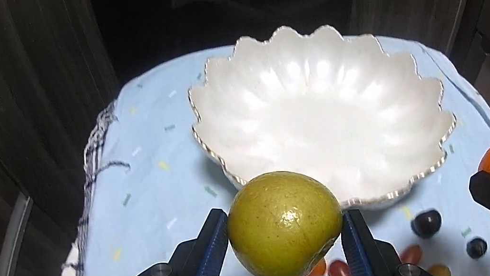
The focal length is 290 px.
> Tell me the width of the yellow-green fruit at (283, 222) in the real world.
4.1 cm
> Guess how far the white scalloped bowl at (323, 106) is from the lens.
36.7 cm
> Estimate how far from the lens the yellow-green fruit at (283, 222) is.
10.0 cm
